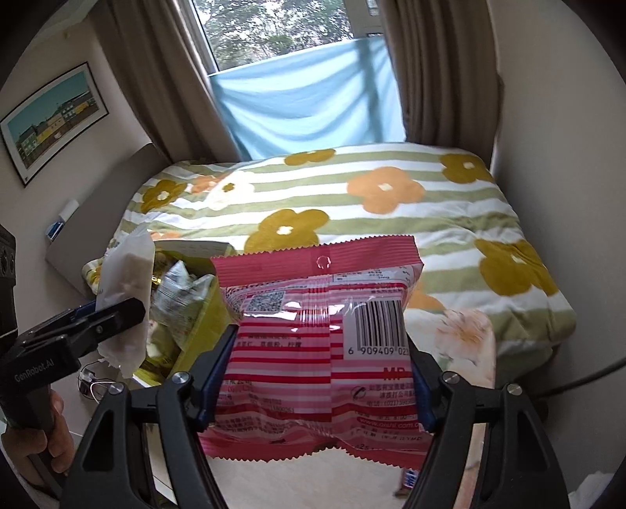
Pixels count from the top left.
**Question:** Say which is more distant from the camera: the surface at x=279, y=108 or the surface at x=296, y=376. Return JSON.
**Answer:** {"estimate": "surface at x=279, y=108"}

**Question:** How far away does the surface at x=130, y=162 sit from the point where this was shot (metres)? Return JSON.
**Answer:** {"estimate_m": 1.139}

**Question:** Find the real distance, not the image one, between the surface at x=279, y=108 and the surface at x=442, y=206. Use metres. Return JSON.
**Answer:** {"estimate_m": 1.127}

**Question:** At what distance from the camera does the surface at x=152, y=192 appear (metres)? Return JSON.
**Answer:** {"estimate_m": 1.172}

**Question:** Depth of the surface at x=442, y=206 from the viewer (metres)? Return JSON.
**Answer:** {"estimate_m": 0.731}

**Question:** What is the depth value of the surface at x=436, y=334 (metres)? Return JSON.
**Answer:** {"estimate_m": 0.324}

**Question:** How far does the surface at x=476, y=147 lie from the point of view of this shot (metres)? Return JSON.
**Answer:** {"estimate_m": 0.935}

**Question:** Give the 3D distance separating the surface at x=296, y=376 and the surface at x=130, y=162. Use metres. Return JSON.
**Answer:** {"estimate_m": 1.777}

